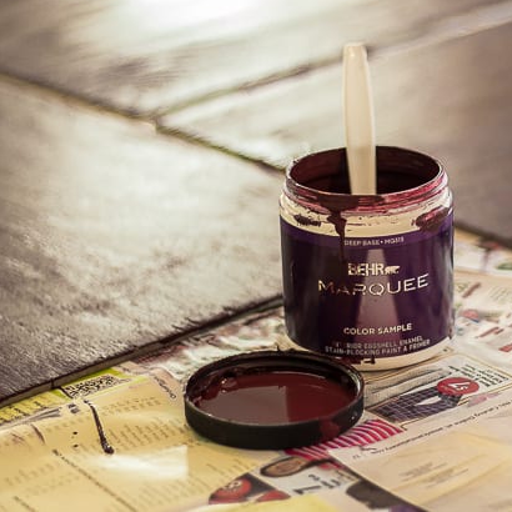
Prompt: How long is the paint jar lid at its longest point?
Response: Around 7.3 cm, longest side.

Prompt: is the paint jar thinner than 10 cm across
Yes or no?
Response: yes

